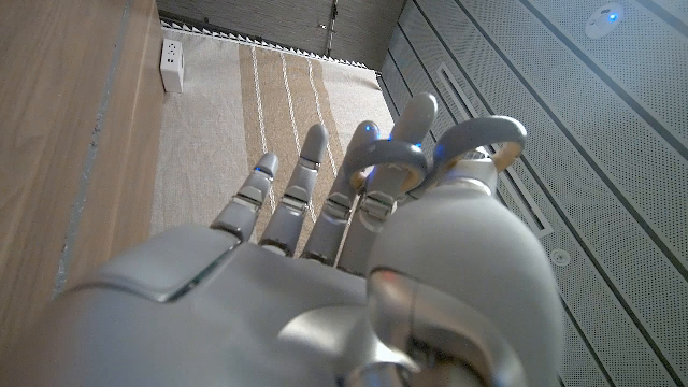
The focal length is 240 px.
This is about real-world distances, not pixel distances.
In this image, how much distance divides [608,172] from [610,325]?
23.20 inches

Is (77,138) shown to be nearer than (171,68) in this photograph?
Yes

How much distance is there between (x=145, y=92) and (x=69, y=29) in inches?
11.61

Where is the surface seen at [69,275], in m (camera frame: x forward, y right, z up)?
(0.268, -0.314, -0.077)

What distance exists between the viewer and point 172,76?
707 millimetres

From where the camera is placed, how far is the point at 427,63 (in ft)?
5.938

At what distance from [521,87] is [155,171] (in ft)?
5.251

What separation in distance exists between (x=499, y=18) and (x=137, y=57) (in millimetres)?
1657

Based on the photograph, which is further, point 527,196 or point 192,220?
point 527,196

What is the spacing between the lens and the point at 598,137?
3.274 ft

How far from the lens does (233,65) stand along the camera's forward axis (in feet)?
2.865

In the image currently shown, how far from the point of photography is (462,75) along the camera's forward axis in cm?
154.6

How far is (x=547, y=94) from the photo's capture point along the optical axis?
1146 millimetres

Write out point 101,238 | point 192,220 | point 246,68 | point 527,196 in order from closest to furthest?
point 101,238, point 192,220, point 246,68, point 527,196

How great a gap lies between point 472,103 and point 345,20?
3.834 ft

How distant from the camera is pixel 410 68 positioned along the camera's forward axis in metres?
1.979

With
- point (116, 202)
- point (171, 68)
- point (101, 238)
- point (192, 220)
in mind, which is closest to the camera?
point (101, 238)

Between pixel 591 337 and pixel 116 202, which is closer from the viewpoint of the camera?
pixel 116 202

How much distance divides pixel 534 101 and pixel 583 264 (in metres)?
0.746

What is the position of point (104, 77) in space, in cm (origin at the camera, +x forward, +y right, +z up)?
(36.9, -37.8, 17.7)

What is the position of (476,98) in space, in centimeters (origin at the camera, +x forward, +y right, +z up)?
(147.3, 78.9, 58.9)

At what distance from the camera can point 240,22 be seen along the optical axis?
1.654 metres

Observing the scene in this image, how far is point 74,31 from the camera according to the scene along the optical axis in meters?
0.302
